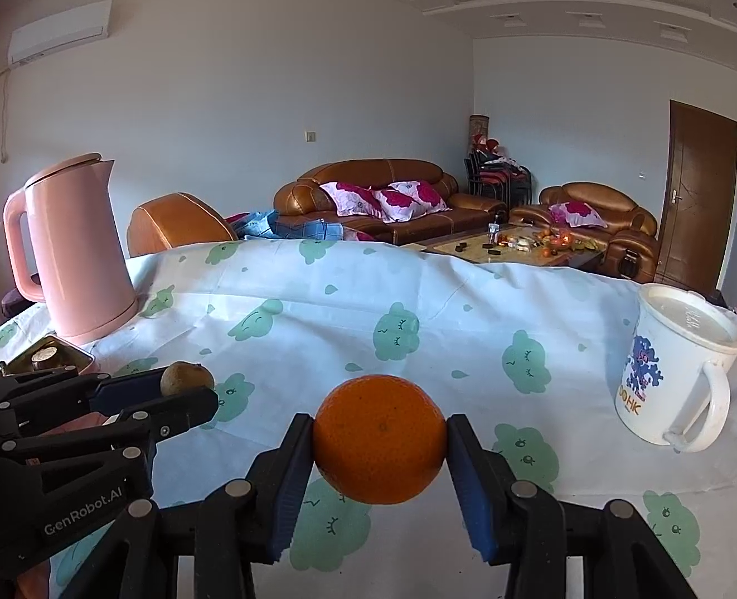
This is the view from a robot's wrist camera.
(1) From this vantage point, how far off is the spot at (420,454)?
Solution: I'd estimate 0.096 metres.
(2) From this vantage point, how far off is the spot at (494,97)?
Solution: I'd estimate 3.713 metres.
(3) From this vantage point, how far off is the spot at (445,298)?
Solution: I'd estimate 0.320 metres.
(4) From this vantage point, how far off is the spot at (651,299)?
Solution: I'd estimate 0.186 metres.
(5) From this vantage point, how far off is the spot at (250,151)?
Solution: I'd estimate 2.421 metres.
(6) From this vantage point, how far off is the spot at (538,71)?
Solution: I'd estimate 3.137 metres.
